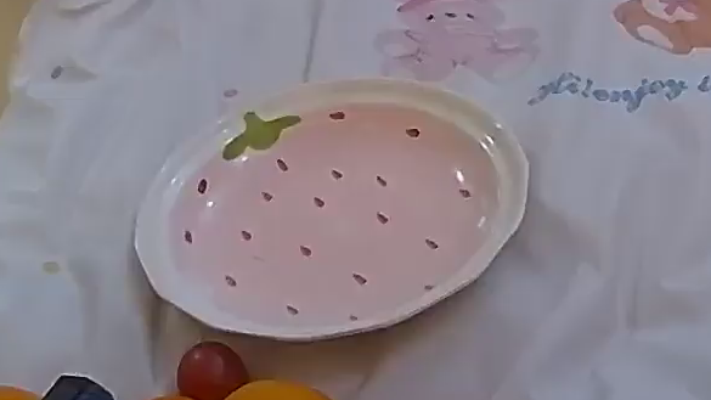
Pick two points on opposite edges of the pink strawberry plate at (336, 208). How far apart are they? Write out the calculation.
Physical span ≈ 19.9 cm
Edges: (135, 235), (527, 183)
Span in the image = √((527 − 135)² + (235 − 183)²) = 395 px
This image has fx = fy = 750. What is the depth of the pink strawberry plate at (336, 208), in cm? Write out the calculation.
Depth = focal length × physical span ÷ span in the image = 750 × 19.9 ÷ 395 = 37.8 cm
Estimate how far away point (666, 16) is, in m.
0.491
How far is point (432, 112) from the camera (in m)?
0.430
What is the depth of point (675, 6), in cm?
49.8
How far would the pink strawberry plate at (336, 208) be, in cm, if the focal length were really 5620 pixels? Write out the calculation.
Depth = focal length × physical span ÷ span in the image = 5620 × 19.9 ÷ 395 = 283.1 cm
